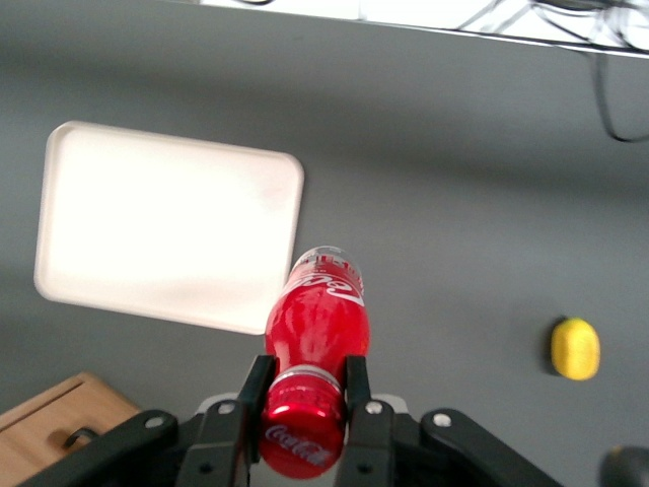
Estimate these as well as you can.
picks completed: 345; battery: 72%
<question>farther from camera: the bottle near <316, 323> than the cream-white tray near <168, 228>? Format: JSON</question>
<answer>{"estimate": false}</answer>
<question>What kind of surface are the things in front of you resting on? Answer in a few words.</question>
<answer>A plain grey surface</answer>
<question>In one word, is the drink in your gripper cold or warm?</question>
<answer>Unknown</answer>
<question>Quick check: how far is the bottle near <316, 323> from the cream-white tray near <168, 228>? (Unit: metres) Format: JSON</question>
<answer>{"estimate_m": 0.488}</answer>
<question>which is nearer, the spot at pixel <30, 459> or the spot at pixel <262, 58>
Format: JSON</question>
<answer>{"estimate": "spot at pixel <30, 459>"}</answer>
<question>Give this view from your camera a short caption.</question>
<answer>Gripper holding a Coca-Cola bottle</answer>
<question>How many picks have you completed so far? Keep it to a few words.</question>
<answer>345 picks</answer>
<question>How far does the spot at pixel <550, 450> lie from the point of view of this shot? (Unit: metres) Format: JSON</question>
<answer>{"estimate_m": 0.582}</answer>
